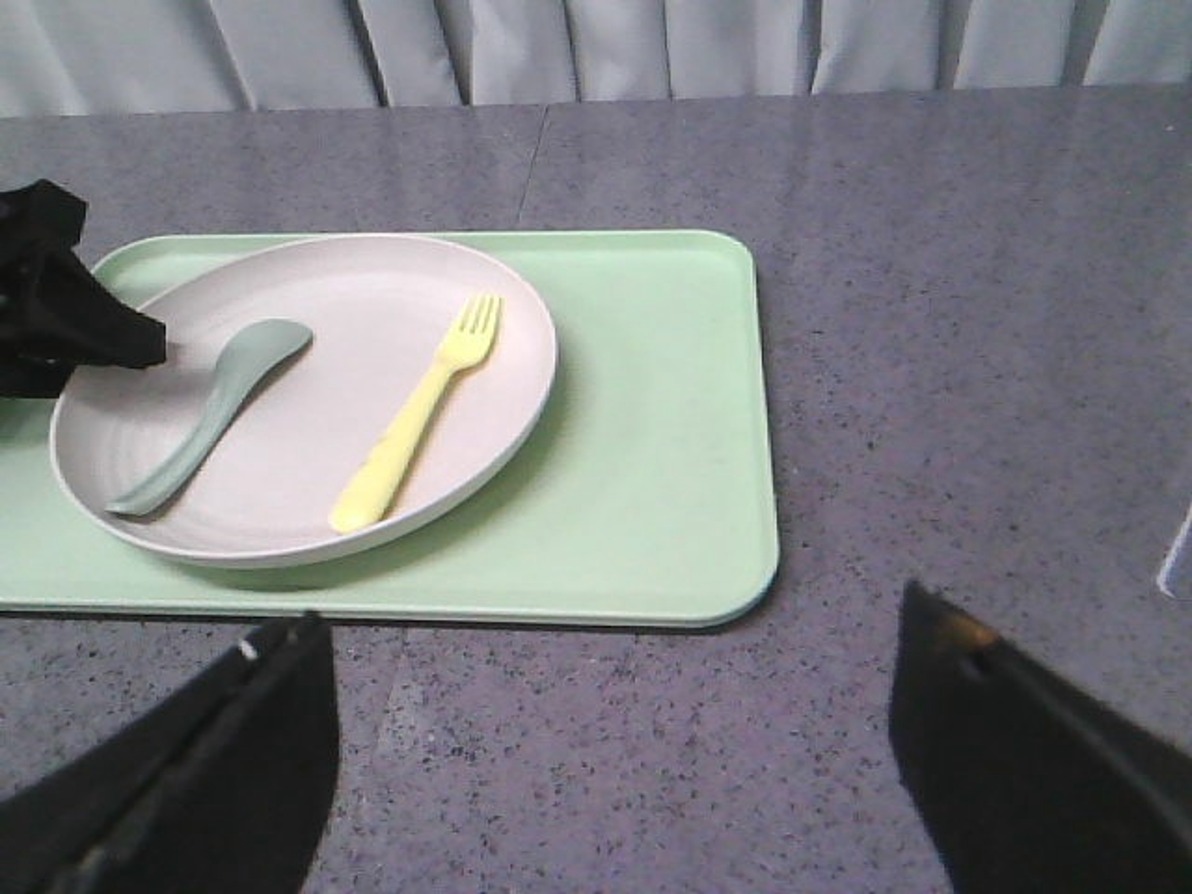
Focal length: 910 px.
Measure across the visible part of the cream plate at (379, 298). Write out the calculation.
Real size ≈ 21.8 cm
Edge pixels: (55, 465), (553, 340)
Size in the image = sqrt((553 - 55)^2 + (465 - 340)^2) = 513 px
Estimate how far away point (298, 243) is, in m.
0.499
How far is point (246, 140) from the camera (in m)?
0.682
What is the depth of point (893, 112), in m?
0.644
